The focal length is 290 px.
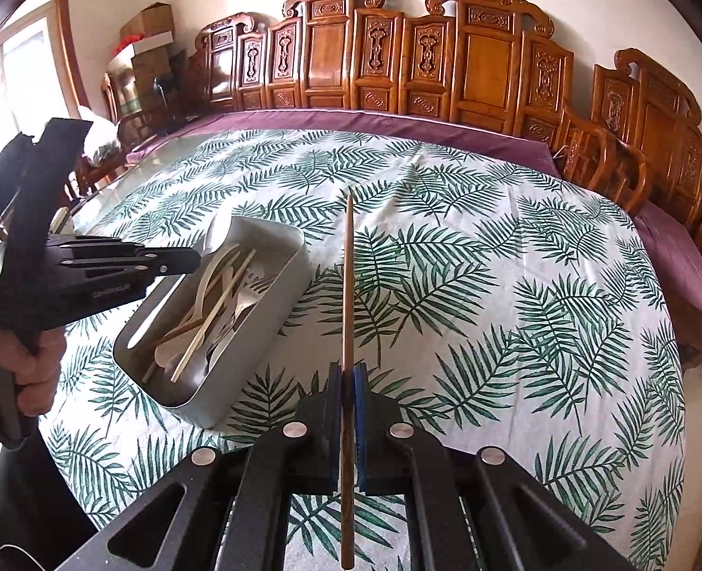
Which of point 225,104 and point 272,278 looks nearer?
point 272,278

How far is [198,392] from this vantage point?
176 millimetres

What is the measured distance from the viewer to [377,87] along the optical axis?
105.5cm

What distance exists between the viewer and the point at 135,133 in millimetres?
1209

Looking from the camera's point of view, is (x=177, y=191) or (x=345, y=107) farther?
(x=345, y=107)

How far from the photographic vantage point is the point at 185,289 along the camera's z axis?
28.1 cm

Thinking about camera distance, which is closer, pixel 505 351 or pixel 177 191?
pixel 505 351

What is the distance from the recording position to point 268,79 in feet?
3.977

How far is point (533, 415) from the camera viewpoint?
19.9 centimetres

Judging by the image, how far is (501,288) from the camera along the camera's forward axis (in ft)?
0.957

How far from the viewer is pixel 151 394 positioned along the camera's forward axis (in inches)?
8.80

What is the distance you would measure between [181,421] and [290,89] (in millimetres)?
1491

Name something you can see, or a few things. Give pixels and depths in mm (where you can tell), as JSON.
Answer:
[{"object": "grey tray", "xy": [273, 308], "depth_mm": 252}, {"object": "wooden chopstick", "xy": [348, 275]}]

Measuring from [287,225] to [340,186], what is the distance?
18.3cm

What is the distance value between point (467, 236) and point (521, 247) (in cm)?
7.7

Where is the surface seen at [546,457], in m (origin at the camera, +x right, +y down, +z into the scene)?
(0.164, 0.140, 0.171)

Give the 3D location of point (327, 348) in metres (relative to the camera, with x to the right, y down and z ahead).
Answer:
(-0.021, 0.056, 0.258)

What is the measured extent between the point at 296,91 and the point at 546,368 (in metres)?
1.494
